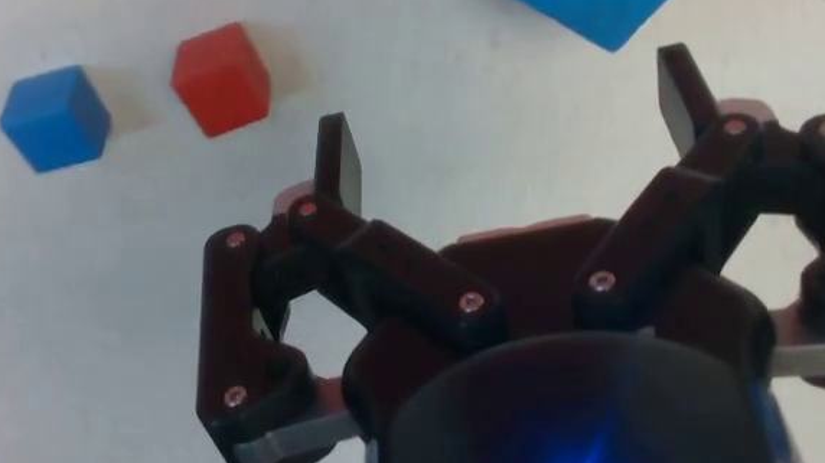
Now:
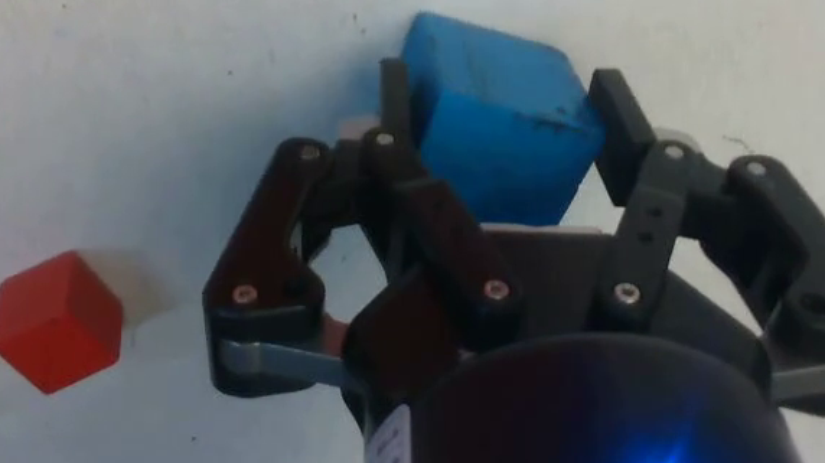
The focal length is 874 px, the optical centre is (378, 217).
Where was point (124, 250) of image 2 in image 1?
[280, 27]
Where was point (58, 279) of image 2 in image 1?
[228, 40]
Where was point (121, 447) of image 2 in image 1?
[251, 213]
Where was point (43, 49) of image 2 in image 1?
out of view
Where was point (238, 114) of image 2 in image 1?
out of view
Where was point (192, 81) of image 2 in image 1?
out of view
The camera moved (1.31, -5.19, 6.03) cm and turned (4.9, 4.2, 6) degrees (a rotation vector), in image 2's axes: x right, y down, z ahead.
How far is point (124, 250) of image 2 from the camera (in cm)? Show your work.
In image 1: (280, 27)
Lens distortion: small
With the camera's turn undone = (280, 27) rotated by (-4.9, -4.2, -6) degrees = (201, 117)
Shift in y = 117 − 250 = -133 px
Pixels from centre = 117 − 217 = -100 px
Depth = (focal length × move down − pixels from centre × move ahead) / shift = (874 × (-5.19) − (-100) × 6.03) / (-133) = (-4536.06 − (-603)) / (-133) = -3933.06 / (-133) = 29.6 cm
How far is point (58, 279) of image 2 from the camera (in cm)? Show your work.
In image 1: (228, 40)
Lens distortion: small
With the camera's turn undone = (228, 40) rotated by (-4.9, -4.2, -6) degrees = (150, 134)
Shift in y = 134 − 279 = -145 px
Pixels from centre = 134 − 217 = -83 px
Depth = (focal length × move down − pixels from centre × move ahead) / shift = (874 × (-5.19) − (-83) × 6.03) / (-145) = (-4536.06 − (-500.49)) / (-145) = -4035.57 / (-145) = 27.8 cm
